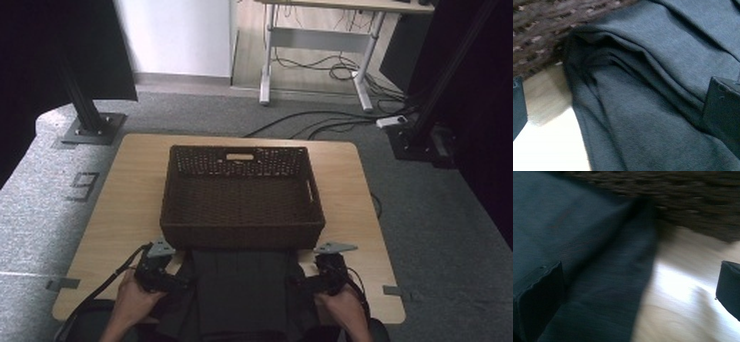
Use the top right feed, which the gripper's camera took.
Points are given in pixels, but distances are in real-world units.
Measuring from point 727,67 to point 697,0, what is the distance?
64 mm

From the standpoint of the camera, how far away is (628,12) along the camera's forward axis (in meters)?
0.13

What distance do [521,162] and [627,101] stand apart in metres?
0.07

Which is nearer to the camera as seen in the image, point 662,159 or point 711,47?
point 662,159

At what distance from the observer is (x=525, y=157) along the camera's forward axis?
0.10 metres

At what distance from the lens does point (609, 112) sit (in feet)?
0.38

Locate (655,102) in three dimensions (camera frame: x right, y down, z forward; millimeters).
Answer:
(15, 9, 101)

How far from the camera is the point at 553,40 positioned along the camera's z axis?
10.9 cm

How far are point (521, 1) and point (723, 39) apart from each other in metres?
0.14

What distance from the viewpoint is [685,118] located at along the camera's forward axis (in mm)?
100

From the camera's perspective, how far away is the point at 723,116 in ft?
0.28

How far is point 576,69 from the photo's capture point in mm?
124

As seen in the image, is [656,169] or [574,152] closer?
[656,169]

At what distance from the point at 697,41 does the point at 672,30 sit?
1.9 cm

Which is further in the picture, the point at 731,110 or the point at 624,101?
the point at 624,101

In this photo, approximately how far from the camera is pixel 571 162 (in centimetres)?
10.8

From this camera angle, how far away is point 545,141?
0.11m

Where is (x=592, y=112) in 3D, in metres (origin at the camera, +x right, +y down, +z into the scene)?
(-0.022, 0.017, 0.119)

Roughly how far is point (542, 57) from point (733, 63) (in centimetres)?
12.2

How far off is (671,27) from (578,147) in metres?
0.10

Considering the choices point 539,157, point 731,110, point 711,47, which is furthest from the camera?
point 711,47

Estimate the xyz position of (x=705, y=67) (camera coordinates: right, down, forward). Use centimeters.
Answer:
(4.4, -1.0, 11.0)

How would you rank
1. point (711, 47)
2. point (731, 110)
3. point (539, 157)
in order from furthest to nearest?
point (711, 47) > point (539, 157) > point (731, 110)
